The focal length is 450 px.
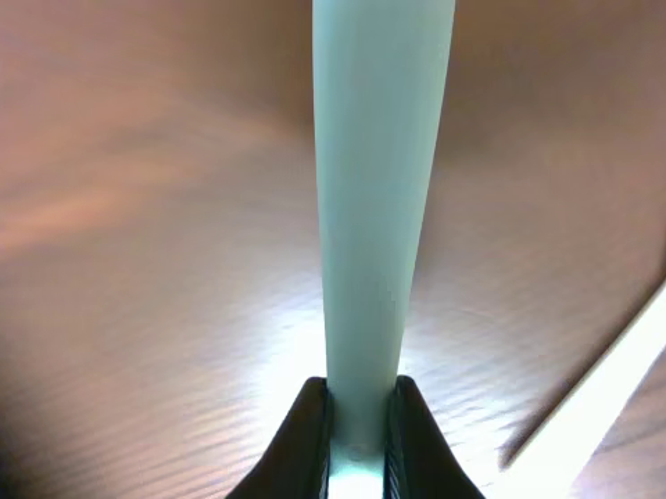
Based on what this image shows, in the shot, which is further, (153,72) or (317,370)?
(317,370)

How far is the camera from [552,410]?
17.4 cm

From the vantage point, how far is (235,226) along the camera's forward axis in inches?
6.69

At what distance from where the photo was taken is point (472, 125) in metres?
0.151

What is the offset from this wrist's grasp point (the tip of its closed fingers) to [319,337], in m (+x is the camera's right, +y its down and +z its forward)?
(-0.010, 0.000, 0.082)

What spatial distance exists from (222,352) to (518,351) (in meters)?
0.116

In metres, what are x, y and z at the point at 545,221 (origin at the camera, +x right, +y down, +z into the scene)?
(0.076, -0.010, 0.156)

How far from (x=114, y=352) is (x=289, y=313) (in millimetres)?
76

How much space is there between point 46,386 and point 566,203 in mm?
222

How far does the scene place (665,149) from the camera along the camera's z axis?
145 millimetres

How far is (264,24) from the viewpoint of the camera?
0.151 metres

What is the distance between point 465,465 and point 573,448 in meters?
0.044

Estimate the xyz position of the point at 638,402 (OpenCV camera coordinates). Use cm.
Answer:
(12.0, 6.0, 16.8)

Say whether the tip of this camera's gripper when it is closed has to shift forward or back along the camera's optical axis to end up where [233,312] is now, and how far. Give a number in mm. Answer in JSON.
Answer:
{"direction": "forward", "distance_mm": 84}

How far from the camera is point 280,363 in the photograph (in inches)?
7.17

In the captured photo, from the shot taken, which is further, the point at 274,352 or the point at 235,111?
the point at 274,352

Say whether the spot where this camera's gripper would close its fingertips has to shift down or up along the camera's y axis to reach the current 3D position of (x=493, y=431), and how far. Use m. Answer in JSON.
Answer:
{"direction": "down", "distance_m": 0.040}

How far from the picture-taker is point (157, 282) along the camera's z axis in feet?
0.588

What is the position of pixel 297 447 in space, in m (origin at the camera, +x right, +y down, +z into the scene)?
(-0.005, 0.028, 0.064)

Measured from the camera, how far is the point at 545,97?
146 mm

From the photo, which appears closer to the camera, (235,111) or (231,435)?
(235,111)

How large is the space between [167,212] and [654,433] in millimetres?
208

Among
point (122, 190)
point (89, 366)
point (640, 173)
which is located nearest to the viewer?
point (640, 173)

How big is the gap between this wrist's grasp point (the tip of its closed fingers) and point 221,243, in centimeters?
9.7

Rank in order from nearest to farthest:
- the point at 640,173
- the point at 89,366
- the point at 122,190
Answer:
the point at 640,173 → the point at 122,190 → the point at 89,366

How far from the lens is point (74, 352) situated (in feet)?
0.629
